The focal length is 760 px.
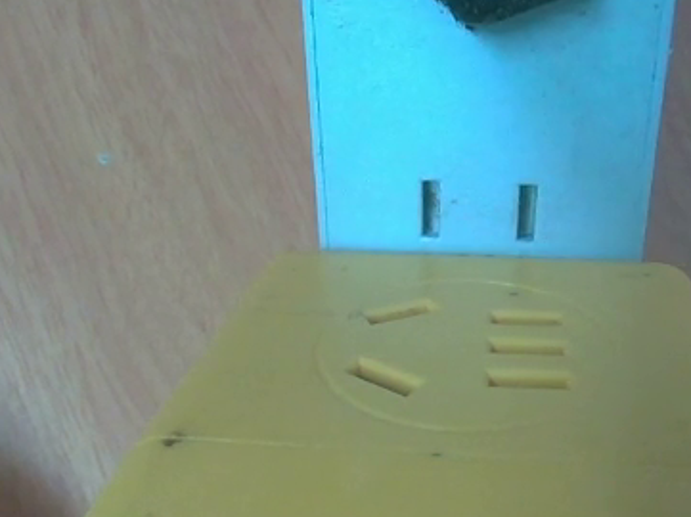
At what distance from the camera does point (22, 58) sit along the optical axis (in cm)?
23.7

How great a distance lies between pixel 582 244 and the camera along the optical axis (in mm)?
111

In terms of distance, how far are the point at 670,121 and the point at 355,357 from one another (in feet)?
0.66

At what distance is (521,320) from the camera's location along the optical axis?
0.09 meters

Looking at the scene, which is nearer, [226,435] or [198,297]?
[226,435]

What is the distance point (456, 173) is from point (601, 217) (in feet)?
0.07

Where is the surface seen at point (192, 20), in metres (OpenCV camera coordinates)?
(-0.046, -0.072, 0.243)

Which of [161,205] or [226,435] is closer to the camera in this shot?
[226,435]

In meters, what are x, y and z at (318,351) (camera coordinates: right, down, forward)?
(-0.003, 0.011, 0.088)

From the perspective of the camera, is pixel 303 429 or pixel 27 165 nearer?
pixel 303 429

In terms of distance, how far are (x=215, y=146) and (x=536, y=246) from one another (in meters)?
0.14

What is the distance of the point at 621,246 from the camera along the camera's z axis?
10.9 centimetres

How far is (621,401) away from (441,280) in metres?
0.04

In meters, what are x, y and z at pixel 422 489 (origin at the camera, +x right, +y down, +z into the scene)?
(0.007, 0.020, 0.065)

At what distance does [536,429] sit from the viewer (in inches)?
2.82

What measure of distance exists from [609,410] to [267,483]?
0.04 metres

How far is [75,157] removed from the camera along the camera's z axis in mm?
230

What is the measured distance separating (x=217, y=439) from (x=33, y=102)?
0.19 m

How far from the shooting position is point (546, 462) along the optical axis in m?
0.07

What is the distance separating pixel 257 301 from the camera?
10.0cm

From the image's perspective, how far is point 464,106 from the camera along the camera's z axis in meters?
0.11
